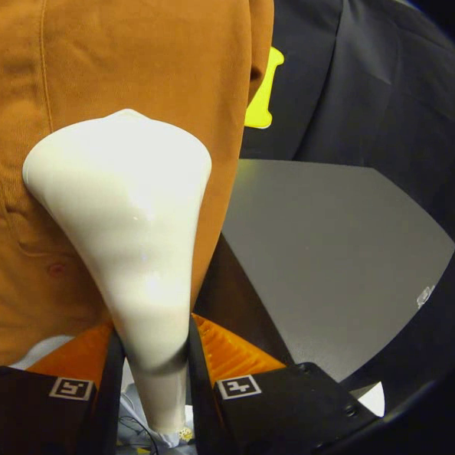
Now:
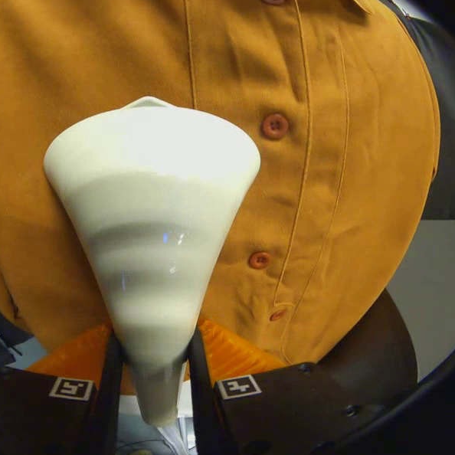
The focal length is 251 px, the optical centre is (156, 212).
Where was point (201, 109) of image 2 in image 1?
moved
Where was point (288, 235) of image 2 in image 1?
out of view
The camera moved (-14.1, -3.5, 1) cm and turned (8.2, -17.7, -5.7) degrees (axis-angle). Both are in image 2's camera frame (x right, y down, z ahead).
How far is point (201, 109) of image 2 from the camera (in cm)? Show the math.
Match in image 1: it moved, so can't triangulate
Depth by eye ≈ 11.1 cm
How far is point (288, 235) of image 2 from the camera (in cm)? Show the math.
Match in image 1: out of view, so can't triangulate
Depth by eye ≈ 14.4 cm
